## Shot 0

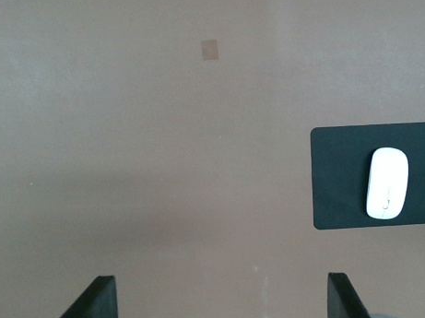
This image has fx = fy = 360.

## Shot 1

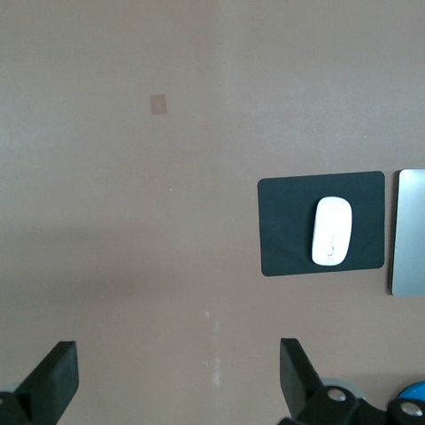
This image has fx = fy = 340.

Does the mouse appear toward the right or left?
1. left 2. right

2

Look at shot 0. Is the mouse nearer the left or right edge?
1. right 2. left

1

